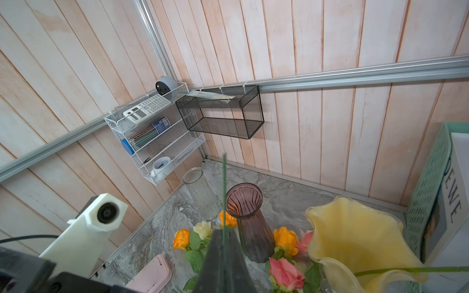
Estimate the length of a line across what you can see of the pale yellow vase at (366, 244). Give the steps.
True span ~ 14.1 cm
Opposite edges: (322, 267), (403, 226)
Span in the image = sqrt((403 - 322)**2 + (267 - 226)**2) = 91 px
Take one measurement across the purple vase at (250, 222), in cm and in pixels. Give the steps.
True span ~ 23.5 cm
Opposite edges: (239, 183), (261, 262)
Span in the image = sqrt((261 - 239)**2 + (262 - 183)**2) = 82 px
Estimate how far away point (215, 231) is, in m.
0.086
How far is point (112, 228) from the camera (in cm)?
17.9
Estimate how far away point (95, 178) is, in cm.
61.4
